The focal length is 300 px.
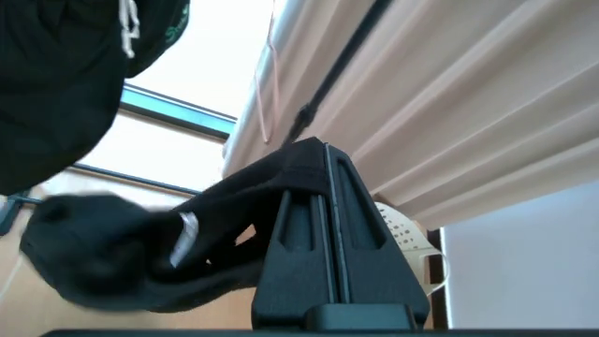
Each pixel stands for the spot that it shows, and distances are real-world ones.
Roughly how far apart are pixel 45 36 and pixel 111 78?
174 millimetres

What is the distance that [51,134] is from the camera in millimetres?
526

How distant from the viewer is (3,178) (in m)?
0.537

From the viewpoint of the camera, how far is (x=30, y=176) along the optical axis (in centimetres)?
57.2

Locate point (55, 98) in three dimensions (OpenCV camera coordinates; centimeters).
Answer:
(-40.6, -11.9, 49.1)

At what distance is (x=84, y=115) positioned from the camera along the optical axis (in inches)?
22.20

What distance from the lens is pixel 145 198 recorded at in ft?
3.828

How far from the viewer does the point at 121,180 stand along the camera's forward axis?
116.0 cm

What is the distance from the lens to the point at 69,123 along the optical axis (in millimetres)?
546

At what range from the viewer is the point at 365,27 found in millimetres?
402

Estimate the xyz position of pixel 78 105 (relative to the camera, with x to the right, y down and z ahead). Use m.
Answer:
(-0.405, -0.119, 0.539)

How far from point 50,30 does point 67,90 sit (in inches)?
5.15

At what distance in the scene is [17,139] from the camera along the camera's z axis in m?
0.482

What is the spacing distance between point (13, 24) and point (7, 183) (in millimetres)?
353

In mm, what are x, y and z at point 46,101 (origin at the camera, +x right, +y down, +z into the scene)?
(-412, -112, 479)

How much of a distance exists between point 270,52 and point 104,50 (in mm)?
357

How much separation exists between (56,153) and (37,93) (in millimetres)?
148
